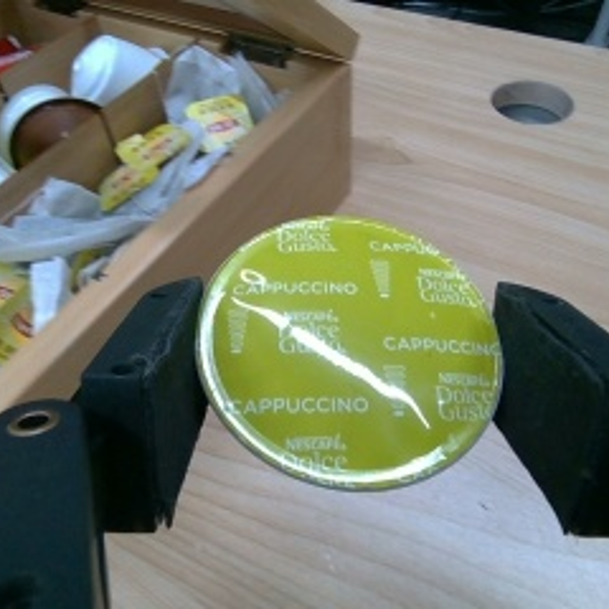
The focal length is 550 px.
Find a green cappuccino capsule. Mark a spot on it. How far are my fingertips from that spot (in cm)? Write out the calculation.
Where the fingertips would meet: pixel (347, 336), depth ≈ 11.2 cm
Green cappuccino capsule: pixel (351, 356), depth ≈ 8.0 cm
Ahead = object depth − fingertip depth = 8.0 − 11.2 = -3.2 cm
Right of the fingertips ≈ -0.2 cm
Down from the fingertips ≈ 0.1 cm
Straight-line distance = √(ahead² + right² + down²) = √((-3.2)² + (-0.2)² + 0.1²) = 3.2 cm
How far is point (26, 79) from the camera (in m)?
0.270
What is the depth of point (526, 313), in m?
0.086
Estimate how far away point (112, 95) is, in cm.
25.7
